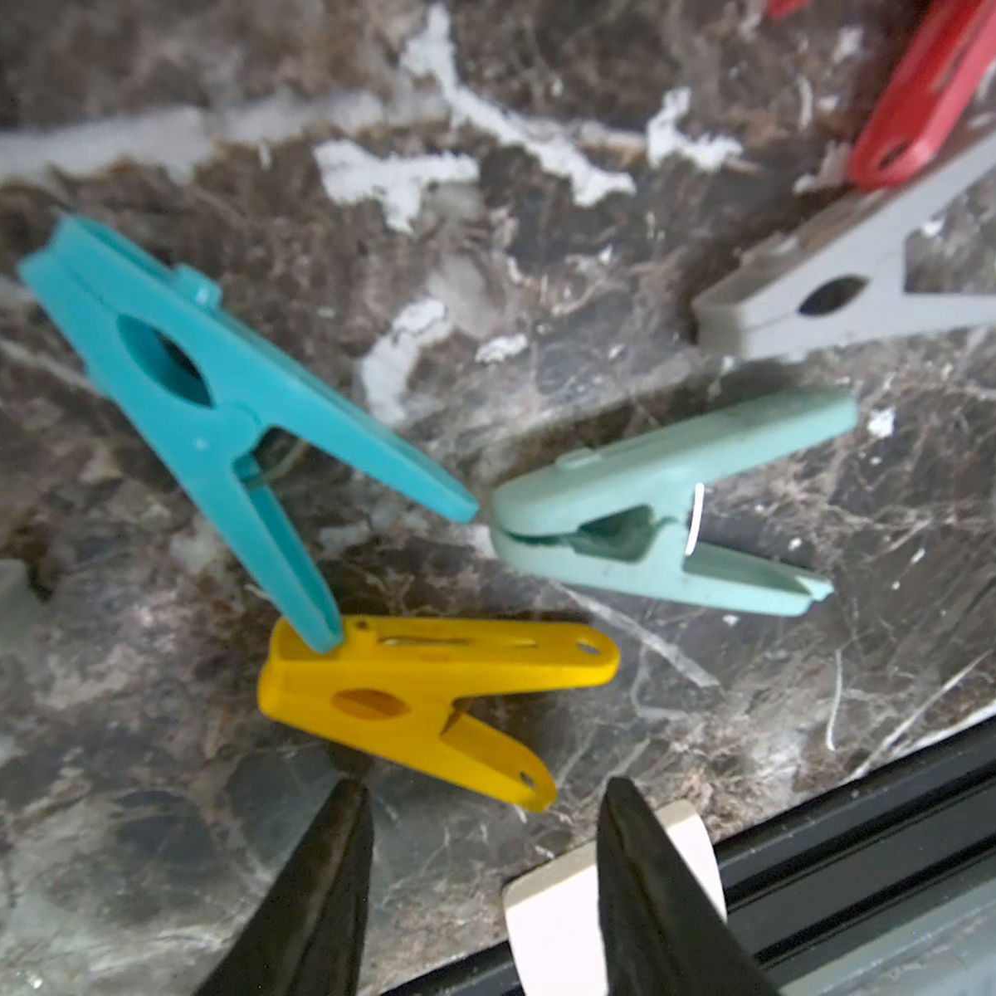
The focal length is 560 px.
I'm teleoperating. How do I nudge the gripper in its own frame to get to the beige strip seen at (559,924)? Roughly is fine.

The fingertips will meet the beige strip seen at (559,924) after a gripper-frame move of 2 cm to the right, 4 cm down and 1 cm forward.

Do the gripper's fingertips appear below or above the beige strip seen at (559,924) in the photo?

The gripper's fingertips appear above the beige strip seen at (559,924) in the photo.

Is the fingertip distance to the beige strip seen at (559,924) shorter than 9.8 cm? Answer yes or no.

yes

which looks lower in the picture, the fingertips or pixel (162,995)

Pixel (162,995) is lower in the picture.

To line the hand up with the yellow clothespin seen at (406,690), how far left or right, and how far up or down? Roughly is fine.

The move is 1 cm to the left and 3 cm up.

